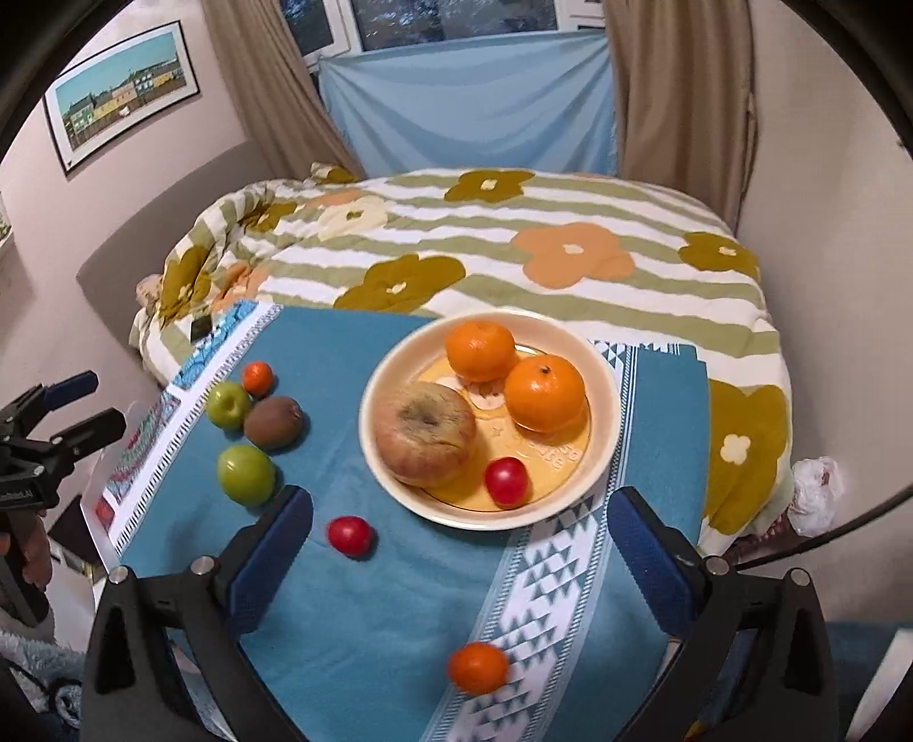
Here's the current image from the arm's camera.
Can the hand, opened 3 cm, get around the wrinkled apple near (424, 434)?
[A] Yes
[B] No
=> B
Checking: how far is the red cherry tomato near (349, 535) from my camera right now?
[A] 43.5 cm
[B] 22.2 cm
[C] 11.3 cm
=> B
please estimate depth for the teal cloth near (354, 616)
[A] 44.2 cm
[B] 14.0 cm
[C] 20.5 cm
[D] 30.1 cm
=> C
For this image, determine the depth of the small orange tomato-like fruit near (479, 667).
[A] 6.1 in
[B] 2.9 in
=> A
